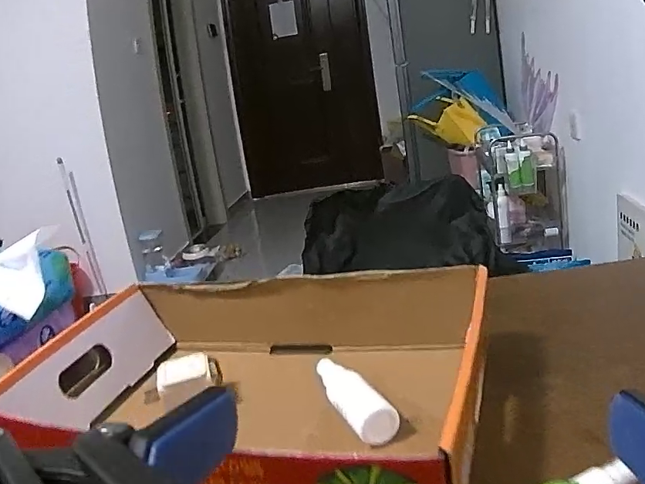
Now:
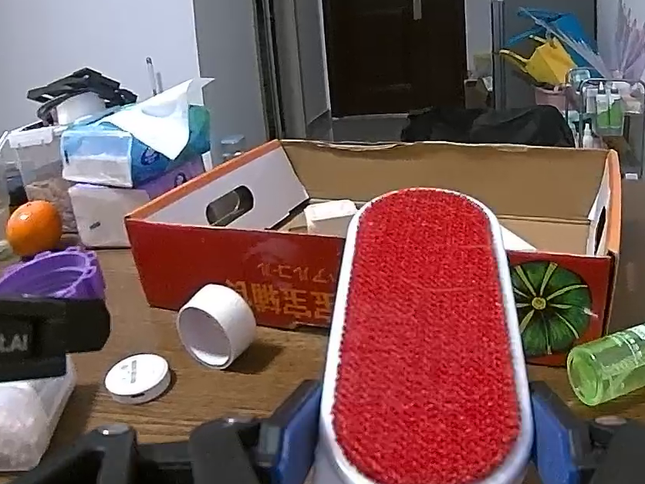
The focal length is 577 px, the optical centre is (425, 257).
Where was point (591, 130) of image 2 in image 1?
[504, 190]
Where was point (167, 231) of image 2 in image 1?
[6, 422]
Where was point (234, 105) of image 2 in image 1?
[149, 197]
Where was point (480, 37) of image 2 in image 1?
[390, 102]
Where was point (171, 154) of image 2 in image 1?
[27, 313]
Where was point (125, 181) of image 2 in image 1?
out of view
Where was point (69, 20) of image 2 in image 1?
out of view
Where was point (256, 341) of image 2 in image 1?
out of view
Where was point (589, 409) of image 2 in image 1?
out of view
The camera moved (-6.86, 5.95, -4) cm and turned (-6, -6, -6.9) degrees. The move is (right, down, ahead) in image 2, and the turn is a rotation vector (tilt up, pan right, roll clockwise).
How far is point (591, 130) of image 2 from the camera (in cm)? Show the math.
Match in image 1: (504, 190)
Lens distortion: too large to triangulate
Estimated depth ≈ 191.4 cm
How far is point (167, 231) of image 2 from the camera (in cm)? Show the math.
Match in image 1: (6, 422)
Lens distortion: too large to triangulate
Estimated depth ≈ 35.1 cm
